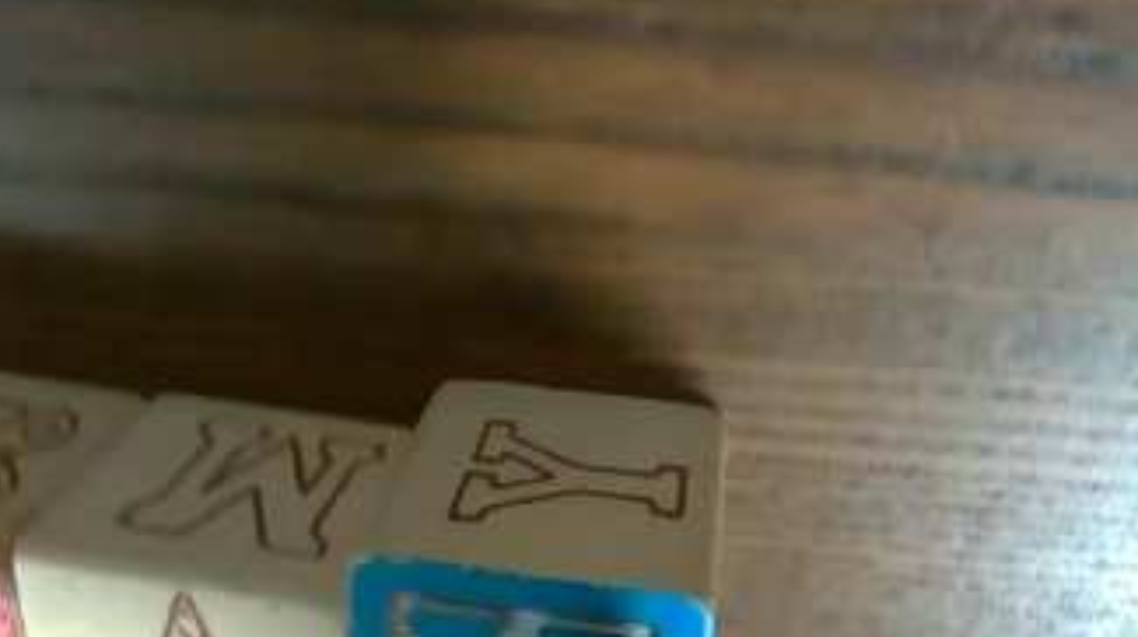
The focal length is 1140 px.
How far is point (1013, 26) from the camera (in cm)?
9.9
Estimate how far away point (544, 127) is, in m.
0.108
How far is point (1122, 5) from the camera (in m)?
0.097
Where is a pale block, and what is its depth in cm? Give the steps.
Location: (180, 568)
Edges: (20, 581), (342, 629)
Apparent span = sqrt((342 - 20)^2 + (629 - 581)^2) = 326 px
Physical span: about 2.8 cm
Distance = focal length * physical span / apparent span = 1140 * 2.8 / 326 = 9.8 cm
